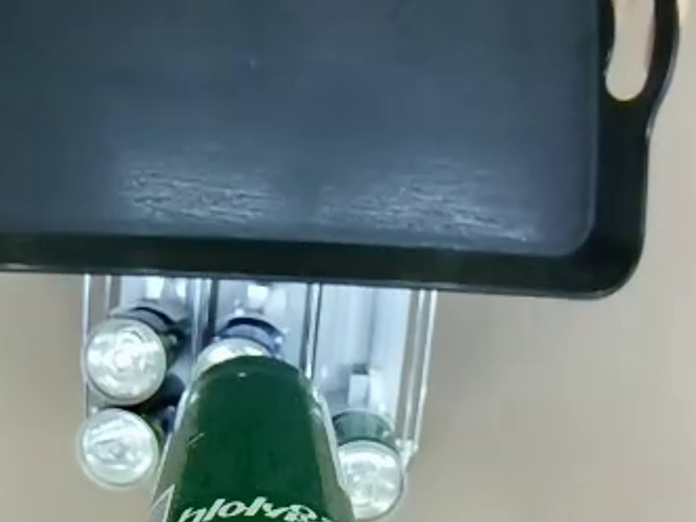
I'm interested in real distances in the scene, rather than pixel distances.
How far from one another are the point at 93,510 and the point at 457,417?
29.7 centimetres

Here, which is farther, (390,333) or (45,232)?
(390,333)

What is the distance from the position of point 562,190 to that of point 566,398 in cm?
24.6

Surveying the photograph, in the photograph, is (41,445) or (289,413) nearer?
(289,413)

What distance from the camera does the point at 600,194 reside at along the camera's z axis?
382mm

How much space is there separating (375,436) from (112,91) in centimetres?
24.5

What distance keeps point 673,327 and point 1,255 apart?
489 millimetres

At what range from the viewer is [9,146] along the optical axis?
0.37 metres

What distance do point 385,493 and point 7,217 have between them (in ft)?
0.85

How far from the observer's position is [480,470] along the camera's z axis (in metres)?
0.57

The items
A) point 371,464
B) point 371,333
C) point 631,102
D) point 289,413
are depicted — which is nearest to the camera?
point 289,413

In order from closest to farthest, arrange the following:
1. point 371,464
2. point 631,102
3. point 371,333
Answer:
point 631,102 → point 371,464 → point 371,333

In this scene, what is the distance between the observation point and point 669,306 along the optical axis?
1.883 feet

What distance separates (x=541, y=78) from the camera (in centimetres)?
37.8

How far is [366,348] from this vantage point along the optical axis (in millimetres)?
556

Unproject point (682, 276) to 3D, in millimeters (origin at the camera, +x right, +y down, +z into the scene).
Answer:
(267, 7, 573)

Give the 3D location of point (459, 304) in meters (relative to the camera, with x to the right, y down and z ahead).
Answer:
(0.083, 0.031, 0.566)

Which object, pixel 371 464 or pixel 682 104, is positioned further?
pixel 682 104

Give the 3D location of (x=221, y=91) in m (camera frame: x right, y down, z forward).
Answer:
(-0.061, -0.085, 0.372)

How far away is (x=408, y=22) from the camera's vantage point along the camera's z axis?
1.224ft

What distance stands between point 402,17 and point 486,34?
0.04 meters

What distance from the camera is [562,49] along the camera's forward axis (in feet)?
1.24

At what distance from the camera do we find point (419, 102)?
1.235ft
